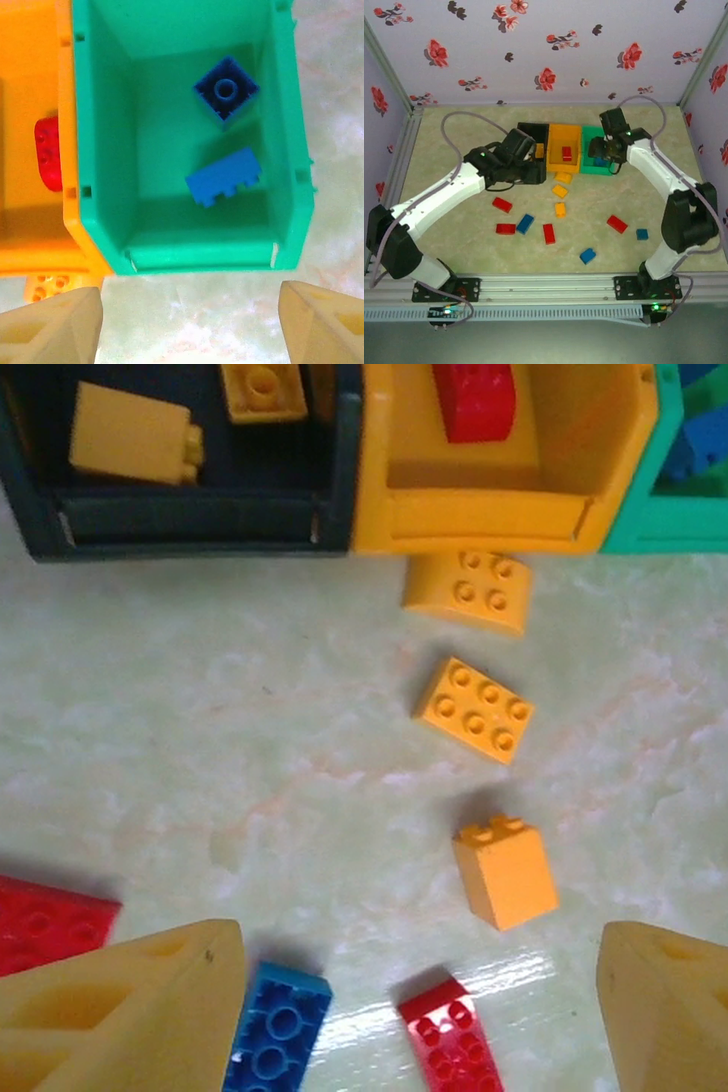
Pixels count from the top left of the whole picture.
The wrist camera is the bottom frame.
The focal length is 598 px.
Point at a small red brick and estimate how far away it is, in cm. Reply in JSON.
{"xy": [452, 1039], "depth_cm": 26.9}
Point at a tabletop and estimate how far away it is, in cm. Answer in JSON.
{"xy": [155, 742], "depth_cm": 25.4}
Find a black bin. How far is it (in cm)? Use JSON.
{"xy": [188, 523], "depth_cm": 22.6}
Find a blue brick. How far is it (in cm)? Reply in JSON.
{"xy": [279, 1024], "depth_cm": 24.6}
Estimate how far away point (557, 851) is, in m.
0.305
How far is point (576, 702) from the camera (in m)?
0.313
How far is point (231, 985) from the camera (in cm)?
8.8
